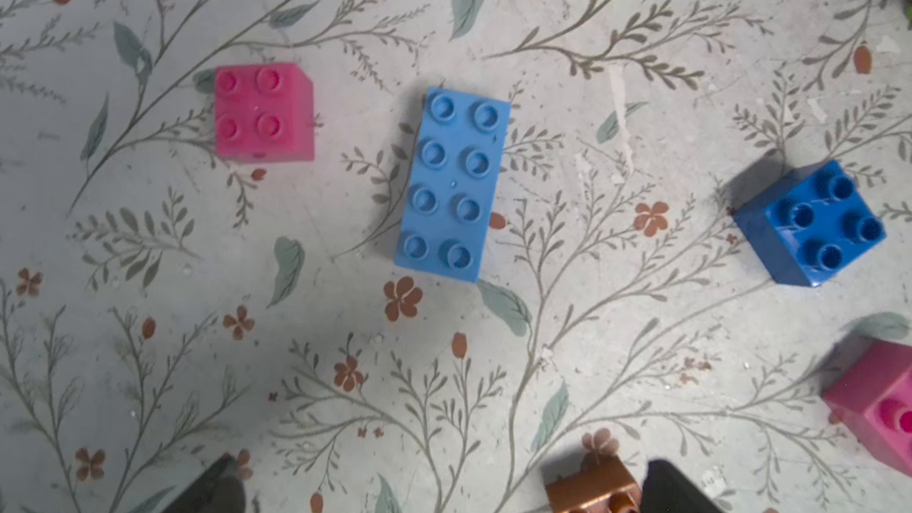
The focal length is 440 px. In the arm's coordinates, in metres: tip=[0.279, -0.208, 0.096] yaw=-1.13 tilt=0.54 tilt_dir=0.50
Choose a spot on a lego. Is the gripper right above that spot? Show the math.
Lego: at (899, 400)
Spot straight below the gripper: (458, 383)
Error right in the image ≈ 0.153 m
Error up in the image ≈ 0.000 m
Image right, in the arm's axes = (cos(yaw), sin(yaw)) = (cos(-1.13), sin(-1.13)) = (0.427, -0.904)
Image up, in the arm's axes = (-sin(yaw), cos(yaw)) = (0.904, 0.427)
Move = error right * image right + error up * image up = 0.153 * (0.427, -0.904) + 0.000 * (0.904, 0.427) = (0.065, -0.138) m
New position = tip + move = (0.279, -0.208) + (0.065, -0.138) = (0.344, -0.346) m
Length of the move = sqrt(0.065^2 + (-0.138)^2) = 0.153 m
Lined up (within 0.02 m)? 0.153 >= 0.02, so no
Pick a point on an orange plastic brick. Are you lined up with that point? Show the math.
Orange plastic brick: at (596, 499)
Spot straight below the gripper: (458, 383)
Error right in the image ≈ 0.049 m
Error up in the image ≈ -0.033 m
Image right, in the arm's axes = (cos(yaw), sin(yaw)) = (cos(-1.13), sin(-1.13)) = (0.427, -0.904)
Image up, in the arm's axes = (-sin(yaw), cos(yaw)) = (0.904, 0.427)
Move = error right * image right + error up * image up = 0.049 * (0.427, -0.904) + (-0.033) * (0.904, 0.427) = (-0.009, -0.058) m
New position = tip + move = (0.279, -0.208) + (-0.009, -0.058) = (0.270, -0.266) m
Length of the move = sqrt((-0.009)^2 + (-0.058)^2) = 0.059 m
Lined up (within 0.02 m)? 0.059 >= 0.02, so no
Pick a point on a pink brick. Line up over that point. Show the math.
Pink brick: at (263, 93)
Spot straight below the gripper: (458, 383)
Error right in the image ≈ -0.071 m
Error up in the image ≈ 0.103 m
Image right, in the arm's axes = (cos(yaw), sin(yaw)) = (cos(-1.13), sin(-1.13)) = (0.427, -0.904)
Image up, in the arm's axes = (-sin(yaw), cos(yaw)) = (0.904, 0.427)
Move = error right * image right + error up * image up = -0.071 * (0.427, -0.904) + 0.103 * (0.904, 0.427) = (0.063, 0.108) m
New position = tip + move = (0.279, -0.208) + (0.063, 0.108) = (0.342, -0.100) m
Length of the move = sqrt(0.063^2 + 0.108^2) = 0.125 m
Lined up already (within 0.02 m)? 0.125 >= 0.02, so no
